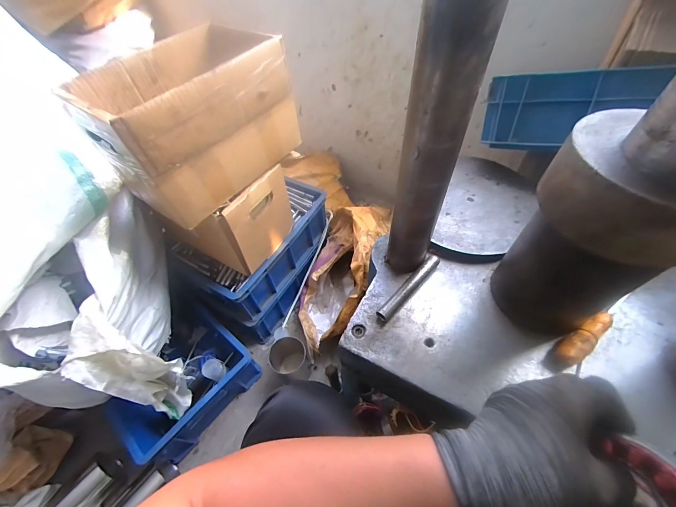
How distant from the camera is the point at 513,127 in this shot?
533 mm

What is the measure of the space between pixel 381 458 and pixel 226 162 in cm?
46.5

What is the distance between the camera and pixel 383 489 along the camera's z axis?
0.790ft

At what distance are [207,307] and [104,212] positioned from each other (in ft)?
1.43

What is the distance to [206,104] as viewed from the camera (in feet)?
1.37

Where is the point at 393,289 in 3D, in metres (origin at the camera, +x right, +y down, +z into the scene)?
(0.090, 0.058, 0.477)

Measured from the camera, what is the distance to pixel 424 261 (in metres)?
0.48

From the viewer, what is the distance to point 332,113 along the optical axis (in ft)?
3.37

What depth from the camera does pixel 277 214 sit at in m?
0.67

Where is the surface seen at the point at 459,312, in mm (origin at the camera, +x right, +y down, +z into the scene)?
(186, 90, 447)

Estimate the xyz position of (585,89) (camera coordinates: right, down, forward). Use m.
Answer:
(0.393, -0.260, 0.467)

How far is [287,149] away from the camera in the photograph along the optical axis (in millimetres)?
610

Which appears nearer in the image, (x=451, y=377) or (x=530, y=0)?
(x=451, y=377)

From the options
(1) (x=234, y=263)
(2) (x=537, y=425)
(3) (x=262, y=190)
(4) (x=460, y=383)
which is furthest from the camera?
(1) (x=234, y=263)

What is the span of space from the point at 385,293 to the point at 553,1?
2.264 ft

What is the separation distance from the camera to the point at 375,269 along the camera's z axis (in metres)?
0.50

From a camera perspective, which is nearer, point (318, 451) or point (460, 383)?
point (318, 451)

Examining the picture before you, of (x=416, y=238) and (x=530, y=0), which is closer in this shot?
(x=416, y=238)

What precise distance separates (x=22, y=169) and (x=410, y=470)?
2.411 feet

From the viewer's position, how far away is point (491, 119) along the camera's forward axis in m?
0.55

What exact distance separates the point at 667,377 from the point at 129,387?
0.79 meters

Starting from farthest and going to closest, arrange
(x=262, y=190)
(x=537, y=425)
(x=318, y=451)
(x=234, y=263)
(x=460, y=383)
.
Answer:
(x=234, y=263), (x=262, y=190), (x=460, y=383), (x=318, y=451), (x=537, y=425)

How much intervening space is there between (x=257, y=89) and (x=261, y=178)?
160mm
